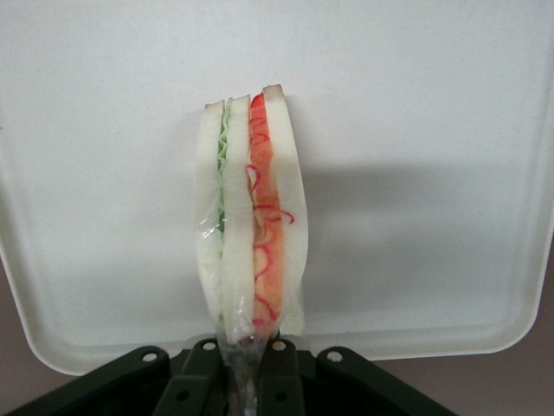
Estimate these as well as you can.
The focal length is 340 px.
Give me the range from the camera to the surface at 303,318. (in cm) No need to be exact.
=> roughly 24cm
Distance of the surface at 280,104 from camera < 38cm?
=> yes
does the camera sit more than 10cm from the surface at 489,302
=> yes
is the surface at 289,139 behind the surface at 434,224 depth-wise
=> no
